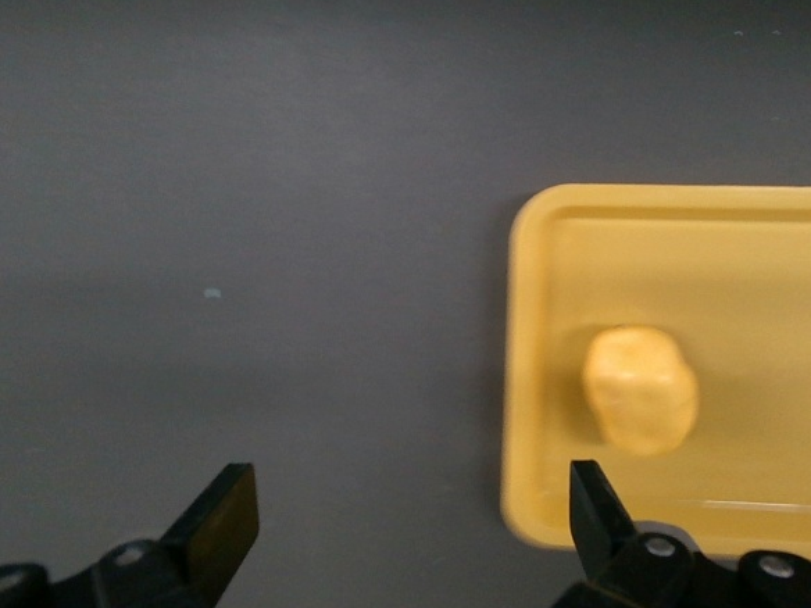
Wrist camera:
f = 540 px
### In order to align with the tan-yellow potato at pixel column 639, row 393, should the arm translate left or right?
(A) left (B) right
B

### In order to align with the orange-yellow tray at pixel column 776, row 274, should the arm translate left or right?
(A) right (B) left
A

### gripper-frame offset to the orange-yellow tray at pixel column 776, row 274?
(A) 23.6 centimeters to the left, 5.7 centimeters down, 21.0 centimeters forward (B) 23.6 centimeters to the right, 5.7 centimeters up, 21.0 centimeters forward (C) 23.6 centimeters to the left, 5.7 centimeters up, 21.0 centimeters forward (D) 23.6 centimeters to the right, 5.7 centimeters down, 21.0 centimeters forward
B

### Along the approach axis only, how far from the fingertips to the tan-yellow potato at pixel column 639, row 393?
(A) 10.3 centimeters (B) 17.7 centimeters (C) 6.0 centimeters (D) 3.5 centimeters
B

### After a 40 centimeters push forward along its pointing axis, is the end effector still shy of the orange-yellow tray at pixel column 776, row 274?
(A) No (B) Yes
A

